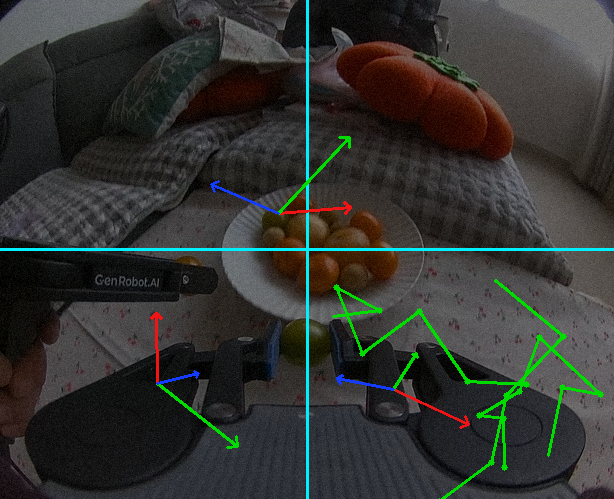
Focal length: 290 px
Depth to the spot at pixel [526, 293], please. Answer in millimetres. Approx. 276 mm
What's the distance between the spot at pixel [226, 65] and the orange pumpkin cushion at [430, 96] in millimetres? Approx. 414 mm
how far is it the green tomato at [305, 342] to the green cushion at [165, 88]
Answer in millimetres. Approx. 539 mm
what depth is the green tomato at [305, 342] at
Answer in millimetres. Approx. 126 mm
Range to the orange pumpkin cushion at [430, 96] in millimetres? Approx. 355 mm
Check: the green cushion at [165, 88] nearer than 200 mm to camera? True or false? False
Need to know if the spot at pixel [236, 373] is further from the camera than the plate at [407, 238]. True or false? False
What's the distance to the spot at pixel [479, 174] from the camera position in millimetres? Approx. 352 mm
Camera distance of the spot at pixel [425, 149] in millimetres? Approx. 400 mm
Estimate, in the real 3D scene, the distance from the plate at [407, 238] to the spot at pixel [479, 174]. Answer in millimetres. Approx. 189 mm
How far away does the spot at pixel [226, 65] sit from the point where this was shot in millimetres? Approx. 482 mm
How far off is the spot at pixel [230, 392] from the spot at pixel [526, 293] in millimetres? Approx. 364 mm
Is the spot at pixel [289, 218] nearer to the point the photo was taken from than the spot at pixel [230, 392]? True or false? False
